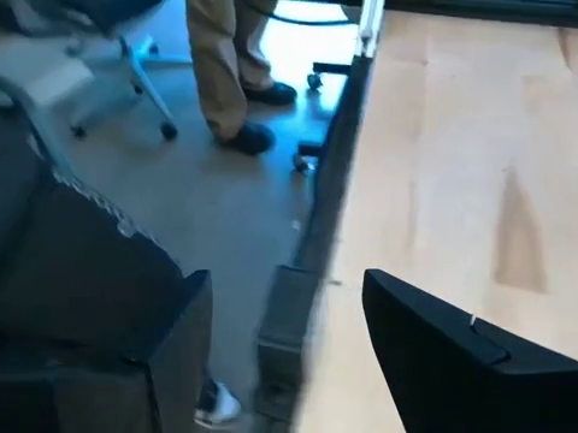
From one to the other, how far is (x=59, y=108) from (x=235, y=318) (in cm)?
129.7

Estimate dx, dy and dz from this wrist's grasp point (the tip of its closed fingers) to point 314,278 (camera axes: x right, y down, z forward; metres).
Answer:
(0.011, 0.012, 0.085)

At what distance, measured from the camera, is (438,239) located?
277mm

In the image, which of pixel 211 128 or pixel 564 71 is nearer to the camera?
pixel 564 71

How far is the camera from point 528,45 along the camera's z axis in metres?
0.433

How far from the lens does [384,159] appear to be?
12.74 inches

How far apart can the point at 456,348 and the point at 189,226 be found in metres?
1.263

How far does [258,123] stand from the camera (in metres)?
1.602

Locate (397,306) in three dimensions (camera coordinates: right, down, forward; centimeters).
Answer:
(2.3, 1.9, 8.6)

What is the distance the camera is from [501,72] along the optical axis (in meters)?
0.401

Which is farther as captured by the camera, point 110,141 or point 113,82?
point 113,82

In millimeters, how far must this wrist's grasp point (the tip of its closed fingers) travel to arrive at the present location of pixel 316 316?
81

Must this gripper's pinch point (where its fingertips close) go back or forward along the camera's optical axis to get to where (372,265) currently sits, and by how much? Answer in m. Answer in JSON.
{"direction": "forward", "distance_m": 0.154}

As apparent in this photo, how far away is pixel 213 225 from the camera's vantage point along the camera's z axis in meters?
1.283

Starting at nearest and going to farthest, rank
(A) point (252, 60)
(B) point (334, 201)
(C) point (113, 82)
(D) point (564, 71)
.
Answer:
(B) point (334, 201) < (D) point (564, 71) < (A) point (252, 60) < (C) point (113, 82)

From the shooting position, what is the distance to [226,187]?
54.58 inches

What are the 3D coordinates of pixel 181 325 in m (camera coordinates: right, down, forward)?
(-0.020, 0.020, 0.071)

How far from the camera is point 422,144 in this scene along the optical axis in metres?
0.335

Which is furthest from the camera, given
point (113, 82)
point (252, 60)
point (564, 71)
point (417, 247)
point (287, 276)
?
point (113, 82)

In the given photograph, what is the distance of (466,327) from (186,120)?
5.442ft

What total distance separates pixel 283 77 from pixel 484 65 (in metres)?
1.479

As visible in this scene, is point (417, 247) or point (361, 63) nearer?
point (417, 247)

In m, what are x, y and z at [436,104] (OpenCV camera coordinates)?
(0.135, -0.104, 0.370)

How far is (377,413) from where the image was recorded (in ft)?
0.683

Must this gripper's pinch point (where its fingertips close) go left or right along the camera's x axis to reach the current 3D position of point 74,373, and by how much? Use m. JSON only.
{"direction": "left", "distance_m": 0.023}

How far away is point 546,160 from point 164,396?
1.162 ft

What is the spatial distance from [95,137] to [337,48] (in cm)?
121.3
